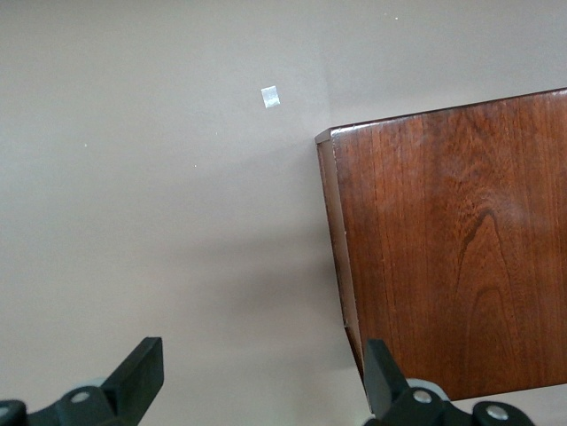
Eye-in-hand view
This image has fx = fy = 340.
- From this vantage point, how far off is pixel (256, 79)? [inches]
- 21.3 inches.
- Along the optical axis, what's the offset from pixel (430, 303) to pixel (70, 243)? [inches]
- 7.8 inches.
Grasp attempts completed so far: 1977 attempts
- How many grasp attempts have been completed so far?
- 1977 attempts
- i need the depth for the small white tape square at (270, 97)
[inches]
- 21.5 inches.
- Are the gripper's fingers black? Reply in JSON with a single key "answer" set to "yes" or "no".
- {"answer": "yes"}
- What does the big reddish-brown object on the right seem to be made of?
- Wood, or a wood-look finish
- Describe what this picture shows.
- A reddish-brown wooden box-like object sits at the right on a plain greyish-beige surface with a small pale square on it, and two black gripper fingers show at the bottom.
